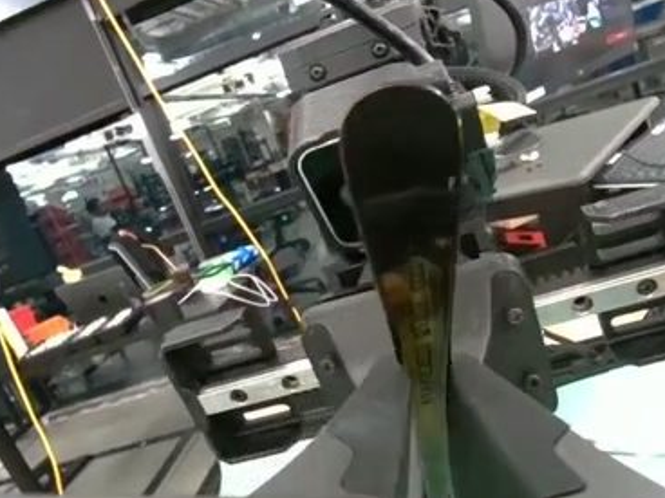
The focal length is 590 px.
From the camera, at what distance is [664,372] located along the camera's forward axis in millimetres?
576

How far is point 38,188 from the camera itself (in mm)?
3573

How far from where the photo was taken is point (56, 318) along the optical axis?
95.26 inches

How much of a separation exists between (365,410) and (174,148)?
3.560m

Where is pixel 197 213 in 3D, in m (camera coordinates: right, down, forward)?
(-0.783, -0.202, 3.503)

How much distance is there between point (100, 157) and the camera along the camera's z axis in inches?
138.65

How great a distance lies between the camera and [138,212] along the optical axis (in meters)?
3.589

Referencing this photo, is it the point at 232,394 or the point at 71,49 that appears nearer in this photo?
the point at 232,394

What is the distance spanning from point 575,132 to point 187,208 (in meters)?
2.584

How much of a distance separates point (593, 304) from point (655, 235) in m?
0.029

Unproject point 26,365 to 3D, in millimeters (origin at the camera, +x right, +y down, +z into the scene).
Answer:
(-1089, 419, 2128)

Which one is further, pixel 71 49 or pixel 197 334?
pixel 71 49

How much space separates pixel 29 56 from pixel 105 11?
500mm

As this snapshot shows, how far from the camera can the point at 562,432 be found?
71 millimetres

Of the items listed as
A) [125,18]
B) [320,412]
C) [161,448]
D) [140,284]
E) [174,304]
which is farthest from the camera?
[125,18]

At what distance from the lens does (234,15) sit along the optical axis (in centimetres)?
331.5

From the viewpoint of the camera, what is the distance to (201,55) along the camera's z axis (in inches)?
132.75

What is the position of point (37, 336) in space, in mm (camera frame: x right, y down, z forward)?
(-1153, 346, 2340)

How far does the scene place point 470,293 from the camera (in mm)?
172

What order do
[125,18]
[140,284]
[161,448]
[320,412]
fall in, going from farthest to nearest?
[125,18] → [161,448] → [140,284] → [320,412]

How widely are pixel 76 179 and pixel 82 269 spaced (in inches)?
53.03

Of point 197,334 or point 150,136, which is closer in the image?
point 197,334
